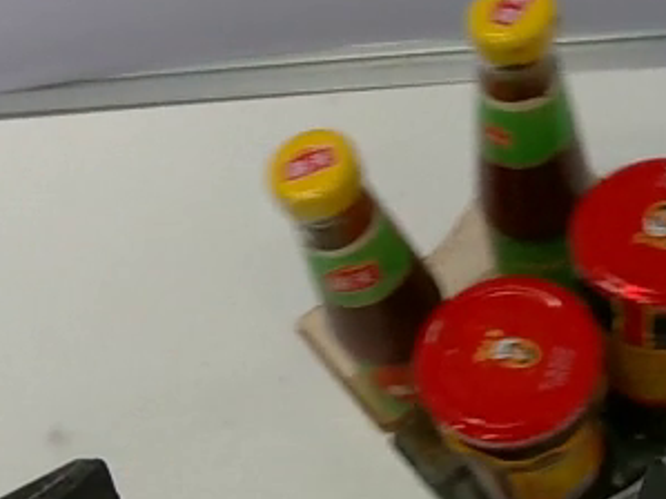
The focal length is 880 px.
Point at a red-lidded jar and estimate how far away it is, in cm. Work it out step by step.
Location: (508, 353)
Endpoints: (419, 396), (600, 396)
Size in pixels = 600 − 419 = 181 px
Physical size ≈ 6.1 cm
Distance from the camera = focal length × physical size ÷ size in pixels = 880 × 6.1 ÷ 181 = 29.7 cm
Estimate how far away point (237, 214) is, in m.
0.561
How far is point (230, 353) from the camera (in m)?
0.510
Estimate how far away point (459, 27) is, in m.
0.580
